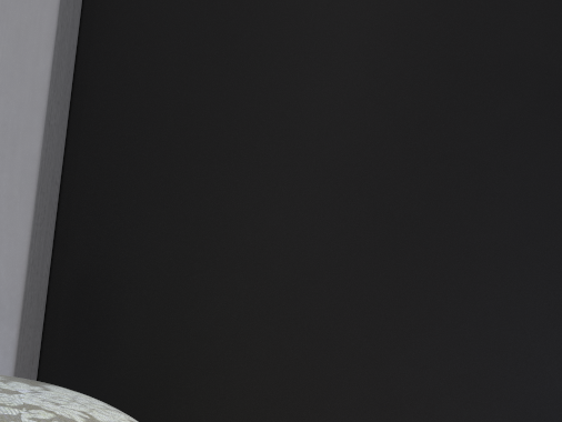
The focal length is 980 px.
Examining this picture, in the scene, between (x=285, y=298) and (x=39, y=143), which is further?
(x=285, y=298)

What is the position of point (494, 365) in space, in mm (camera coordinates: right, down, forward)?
(349, 252, 1614)

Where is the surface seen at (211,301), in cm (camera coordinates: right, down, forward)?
(-11, 15, 164)

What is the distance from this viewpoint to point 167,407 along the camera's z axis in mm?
1628

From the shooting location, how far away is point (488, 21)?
65.0 inches

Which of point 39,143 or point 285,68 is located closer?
point 39,143

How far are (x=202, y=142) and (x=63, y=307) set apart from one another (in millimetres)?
353

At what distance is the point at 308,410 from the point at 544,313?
42 centimetres

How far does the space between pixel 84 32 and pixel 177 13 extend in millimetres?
160

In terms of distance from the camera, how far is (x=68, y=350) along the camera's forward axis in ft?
5.38

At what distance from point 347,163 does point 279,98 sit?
0.52 ft

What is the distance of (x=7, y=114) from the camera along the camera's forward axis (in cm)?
153

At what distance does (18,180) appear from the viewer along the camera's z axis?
1.52 meters

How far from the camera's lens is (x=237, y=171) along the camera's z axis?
5.41 feet

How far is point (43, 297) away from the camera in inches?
63.9

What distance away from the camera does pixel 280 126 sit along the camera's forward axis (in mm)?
1652

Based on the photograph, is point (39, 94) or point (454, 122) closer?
point (39, 94)

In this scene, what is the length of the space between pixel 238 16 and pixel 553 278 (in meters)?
0.69

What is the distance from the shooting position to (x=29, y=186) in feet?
4.98

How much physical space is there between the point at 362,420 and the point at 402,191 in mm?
378

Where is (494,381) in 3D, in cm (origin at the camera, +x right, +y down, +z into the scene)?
(35, 28, 161)
